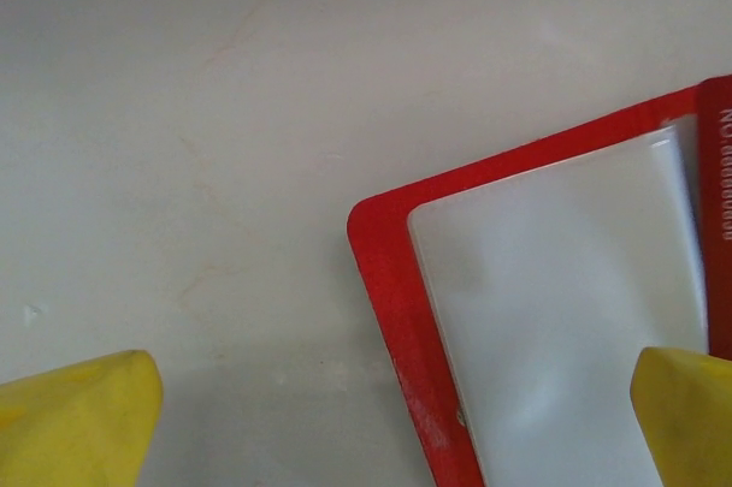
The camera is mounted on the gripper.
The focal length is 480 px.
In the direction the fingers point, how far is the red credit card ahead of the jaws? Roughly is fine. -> 3 cm from the fingertips.
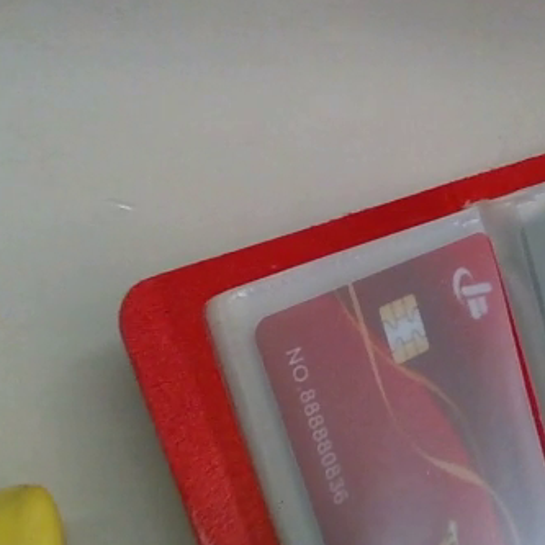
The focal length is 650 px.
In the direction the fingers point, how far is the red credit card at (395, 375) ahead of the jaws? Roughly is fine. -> 3 cm from the fingertips.
